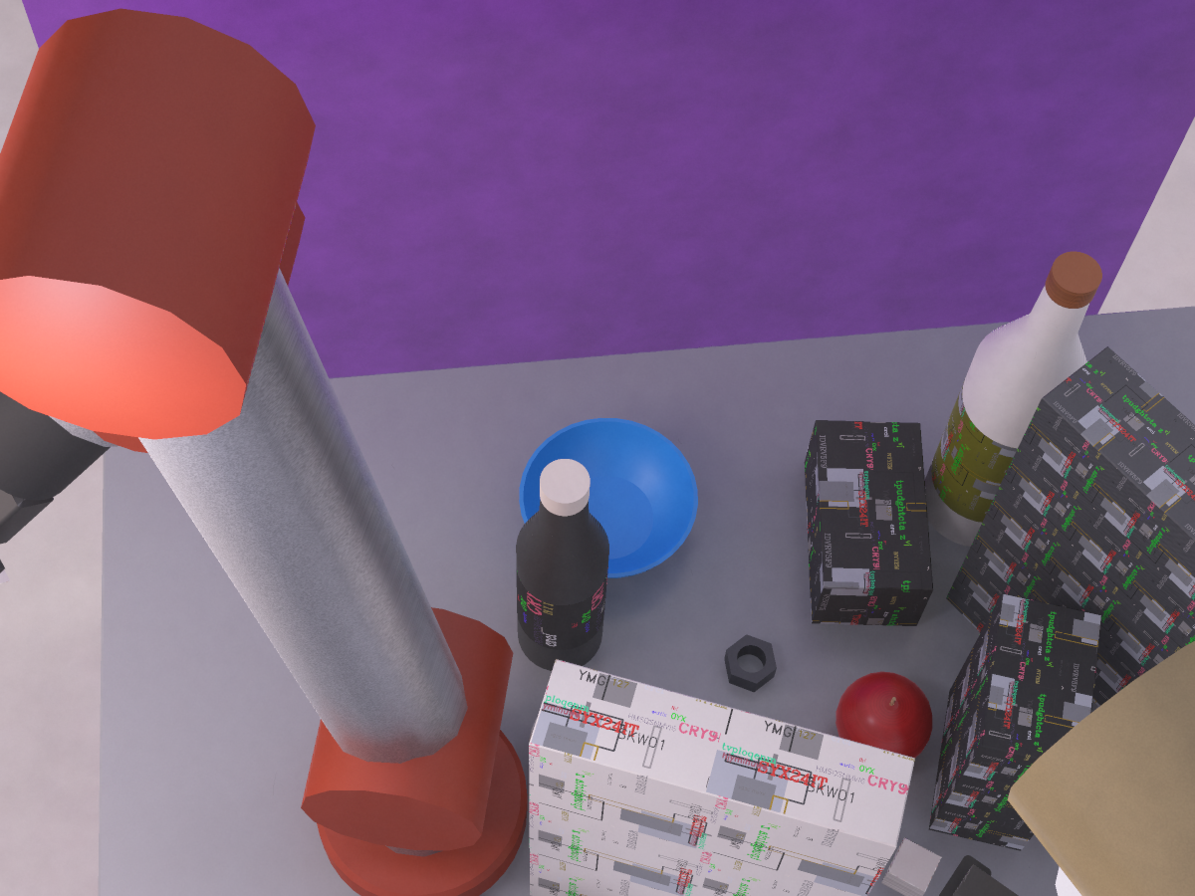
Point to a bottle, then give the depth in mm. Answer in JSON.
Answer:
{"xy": [562, 571], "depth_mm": 1168}

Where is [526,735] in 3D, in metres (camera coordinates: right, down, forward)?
(-0.049, 0.197, 1.278)

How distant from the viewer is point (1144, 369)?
1.43m

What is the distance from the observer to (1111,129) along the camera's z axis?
1.55 metres

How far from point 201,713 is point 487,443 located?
0.29 meters

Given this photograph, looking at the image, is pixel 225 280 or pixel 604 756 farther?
pixel 604 756

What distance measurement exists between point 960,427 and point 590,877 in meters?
0.39

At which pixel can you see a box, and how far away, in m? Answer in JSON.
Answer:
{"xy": [700, 797], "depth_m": 0.965}

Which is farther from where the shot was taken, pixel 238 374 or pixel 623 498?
pixel 623 498

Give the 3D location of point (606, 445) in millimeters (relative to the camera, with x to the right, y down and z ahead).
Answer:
(7, -2, 1366)

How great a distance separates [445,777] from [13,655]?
45.96 inches

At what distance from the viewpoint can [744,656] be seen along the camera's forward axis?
131.1 cm

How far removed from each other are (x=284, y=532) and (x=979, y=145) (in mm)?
918

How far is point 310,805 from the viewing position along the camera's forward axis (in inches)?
42.36

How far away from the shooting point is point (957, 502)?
1.31 metres

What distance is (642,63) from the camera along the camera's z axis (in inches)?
55.36

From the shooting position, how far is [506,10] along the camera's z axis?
4.389 ft

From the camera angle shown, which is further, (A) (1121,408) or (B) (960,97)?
(B) (960,97)

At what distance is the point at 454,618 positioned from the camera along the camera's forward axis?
109.1 centimetres
